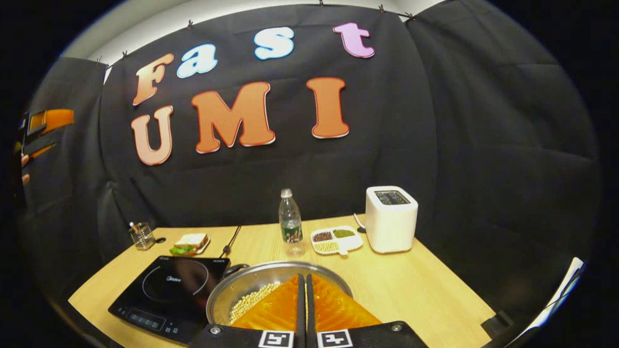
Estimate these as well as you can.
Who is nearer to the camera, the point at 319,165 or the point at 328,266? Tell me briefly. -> The point at 328,266 is nearer the lens.
